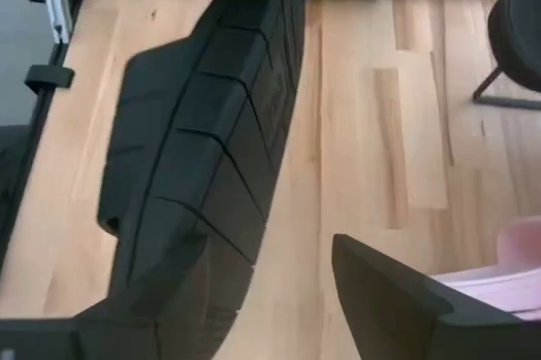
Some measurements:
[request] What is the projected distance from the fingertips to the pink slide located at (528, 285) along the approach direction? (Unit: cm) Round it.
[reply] Roughly 11 centimetres
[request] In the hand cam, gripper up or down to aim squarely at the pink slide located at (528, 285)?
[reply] Down
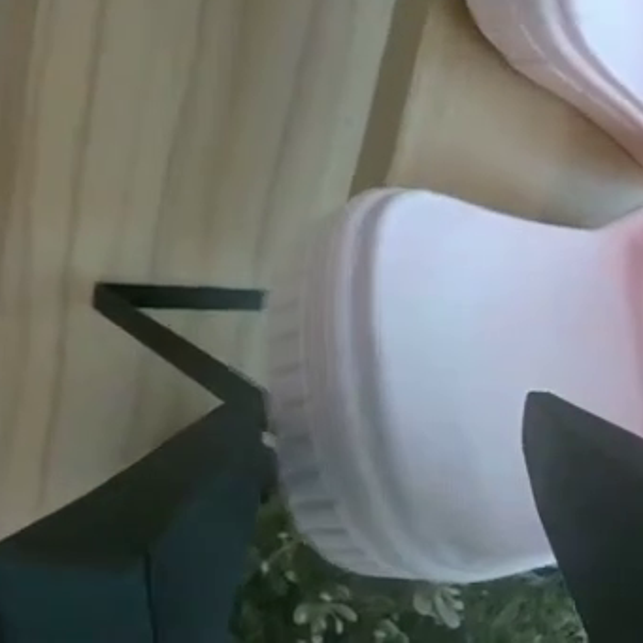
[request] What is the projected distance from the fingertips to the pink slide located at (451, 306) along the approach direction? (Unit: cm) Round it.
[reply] Roughly 2 centimetres
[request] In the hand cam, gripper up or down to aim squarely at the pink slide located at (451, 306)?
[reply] Up
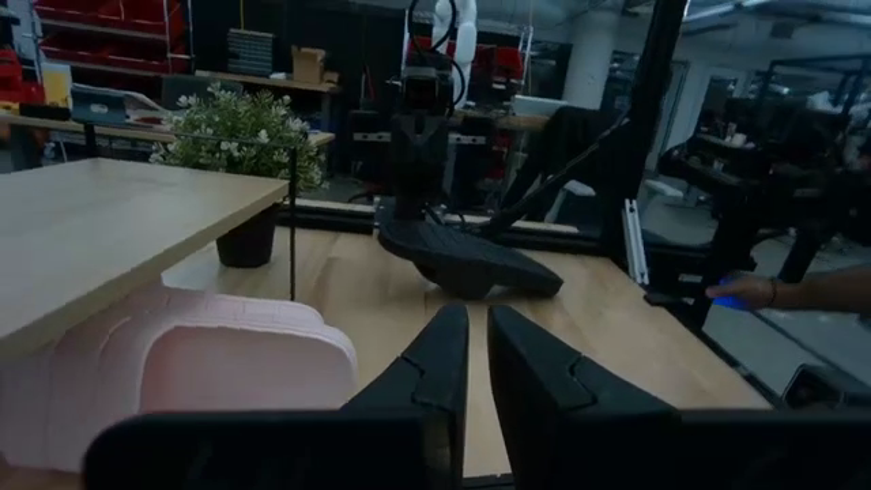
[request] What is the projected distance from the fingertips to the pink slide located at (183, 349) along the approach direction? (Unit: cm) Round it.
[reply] Roughly 14 centimetres
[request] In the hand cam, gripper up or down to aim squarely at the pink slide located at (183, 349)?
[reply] Down
